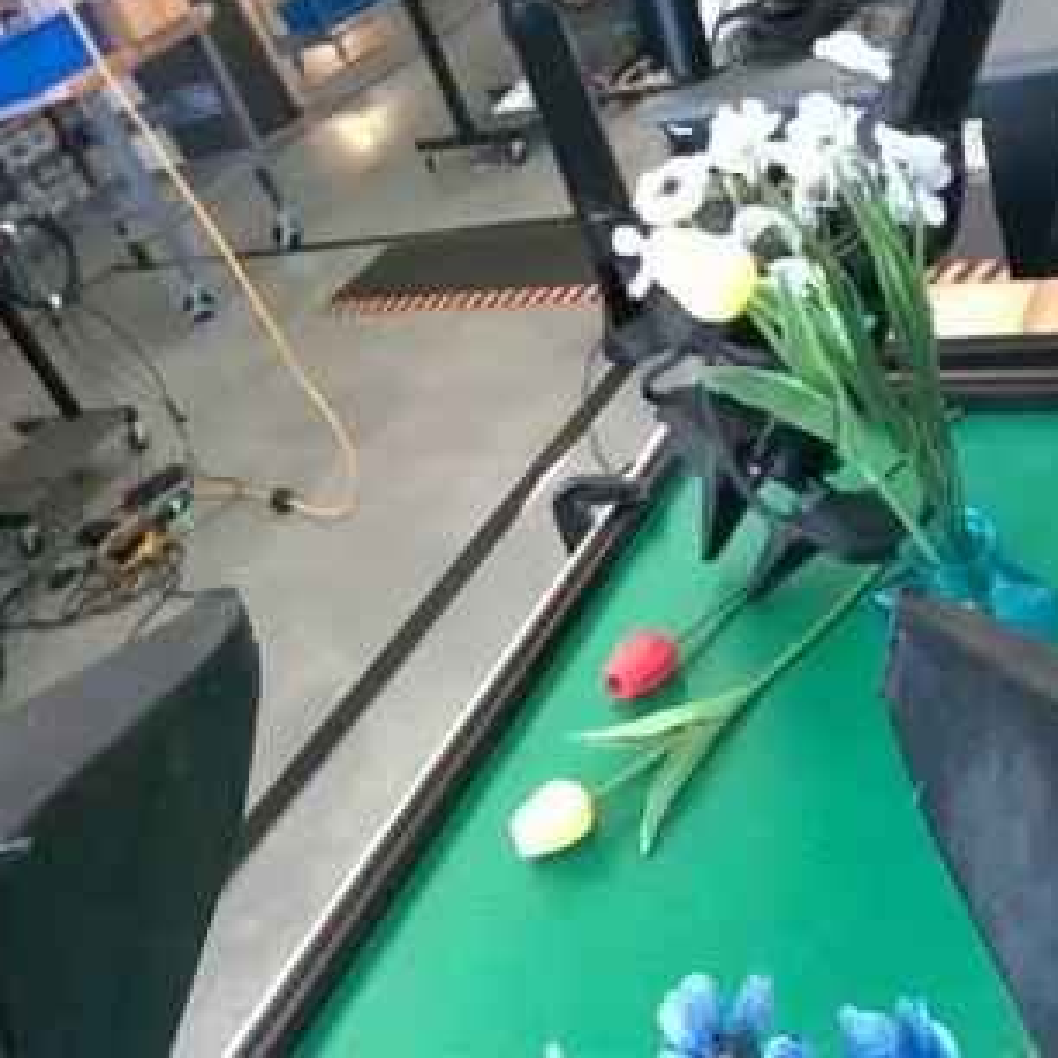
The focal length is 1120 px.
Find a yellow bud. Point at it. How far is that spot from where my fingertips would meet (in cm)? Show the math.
Where the fingertips would meet: at (584, 642), depth ≈ 11.0 cm
Yellow bud: at (551, 821), depth ≈ 61.0 cm
Ahead = object depth - fingertip depth = 61.0 - 11.0 = 50.0 cm
Right of the fingertips ≈ 2.9 cm
Down from the fingertips ≈ 18.5 cm
Straight-line distance = sqrt(ahead^2 + right^2 + down^2) = sqrt(50.0^2 + 2.9^2 + 18.5^2) = 53.4 cm
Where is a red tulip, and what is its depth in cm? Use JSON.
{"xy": [644, 662], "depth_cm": 69.2}
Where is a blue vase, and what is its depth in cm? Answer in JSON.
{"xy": [980, 579], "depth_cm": 52.8}
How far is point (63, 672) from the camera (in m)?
2.66
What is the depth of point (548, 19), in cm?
240.4
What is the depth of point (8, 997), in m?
0.06
